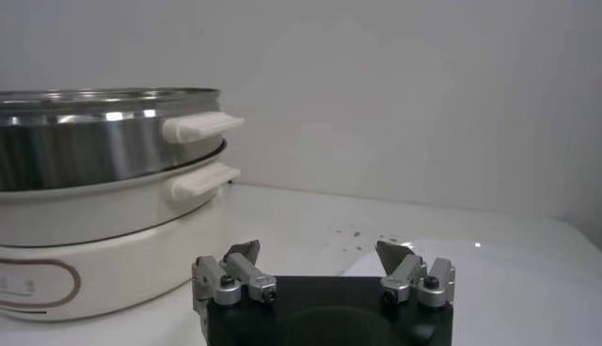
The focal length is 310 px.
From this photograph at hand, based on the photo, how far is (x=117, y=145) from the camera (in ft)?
0.904

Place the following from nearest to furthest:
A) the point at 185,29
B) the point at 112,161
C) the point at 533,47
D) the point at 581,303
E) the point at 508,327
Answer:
the point at 112,161
the point at 508,327
the point at 581,303
the point at 533,47
the point at 185,29

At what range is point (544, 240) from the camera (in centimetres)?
47.2

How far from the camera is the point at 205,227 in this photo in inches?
15.01

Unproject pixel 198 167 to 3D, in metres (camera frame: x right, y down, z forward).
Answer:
(-0.119, -0.007, 0.343)

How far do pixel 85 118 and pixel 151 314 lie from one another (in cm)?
20.9

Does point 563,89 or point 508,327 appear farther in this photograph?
point 563,89

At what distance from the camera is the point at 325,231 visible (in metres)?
0.498

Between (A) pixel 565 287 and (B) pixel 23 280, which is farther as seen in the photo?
(A) pixel 565 287

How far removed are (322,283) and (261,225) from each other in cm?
37.0

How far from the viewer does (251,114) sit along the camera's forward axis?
655mm

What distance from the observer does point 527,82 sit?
485 mm

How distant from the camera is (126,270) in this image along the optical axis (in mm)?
307

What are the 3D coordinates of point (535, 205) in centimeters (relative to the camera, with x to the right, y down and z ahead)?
(40.7, 5.5, 53.7)

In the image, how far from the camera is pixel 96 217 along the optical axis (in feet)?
0.927

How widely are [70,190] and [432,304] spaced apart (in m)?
0.292

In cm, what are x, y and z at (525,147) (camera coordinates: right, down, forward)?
(37.2, -4.6, 51.4)

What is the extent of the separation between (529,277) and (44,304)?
1.775 feet

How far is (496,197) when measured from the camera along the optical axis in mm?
554

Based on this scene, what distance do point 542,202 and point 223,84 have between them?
2.127ft

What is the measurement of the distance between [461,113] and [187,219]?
0.468 m

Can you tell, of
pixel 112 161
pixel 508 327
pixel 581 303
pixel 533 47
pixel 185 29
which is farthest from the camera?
pixel 185 29

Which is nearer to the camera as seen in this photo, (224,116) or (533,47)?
(224,116)
